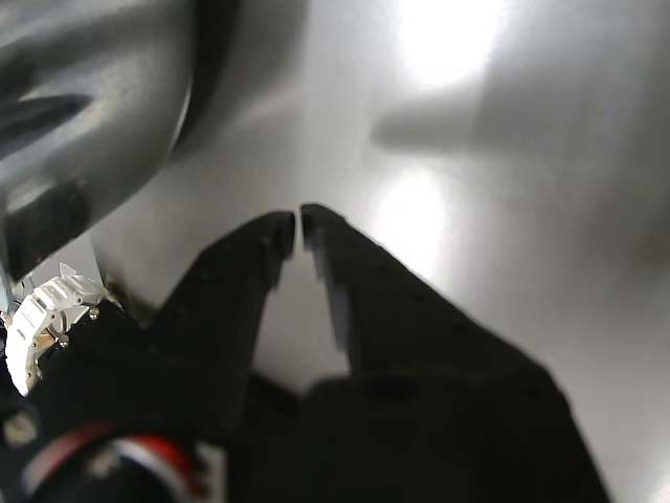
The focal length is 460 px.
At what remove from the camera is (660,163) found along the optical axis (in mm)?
88

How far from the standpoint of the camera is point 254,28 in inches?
5.33

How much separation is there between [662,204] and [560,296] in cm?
4.7

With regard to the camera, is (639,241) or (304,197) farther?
(304,197)

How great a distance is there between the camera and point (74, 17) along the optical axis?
0.282 ft

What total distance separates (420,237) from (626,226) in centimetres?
7.0

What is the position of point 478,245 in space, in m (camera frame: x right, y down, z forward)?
(0.049, -0.003, 0.137)

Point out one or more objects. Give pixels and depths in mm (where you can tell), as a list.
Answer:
- grey tabletop (503, 210): 125 mm
- pan (94, 115)

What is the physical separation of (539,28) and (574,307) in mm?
86

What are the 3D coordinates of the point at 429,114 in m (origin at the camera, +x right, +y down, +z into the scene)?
(0.030, -0.040, 0.122)

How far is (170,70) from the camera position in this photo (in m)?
0.129

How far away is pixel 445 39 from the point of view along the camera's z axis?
106 mm

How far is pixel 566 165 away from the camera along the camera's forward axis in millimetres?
106

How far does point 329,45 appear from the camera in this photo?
0.126m

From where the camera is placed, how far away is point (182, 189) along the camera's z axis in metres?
0.205

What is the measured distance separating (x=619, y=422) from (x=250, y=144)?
18.4cm

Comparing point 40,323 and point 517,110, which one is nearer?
point 517,110
